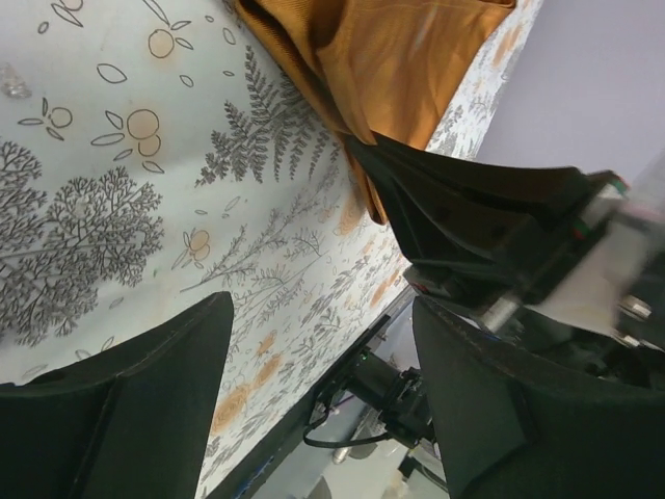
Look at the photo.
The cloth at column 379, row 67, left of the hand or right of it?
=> Right for the cloth at column 379, row 67.
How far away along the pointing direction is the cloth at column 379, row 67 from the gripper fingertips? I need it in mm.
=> 138 mm.
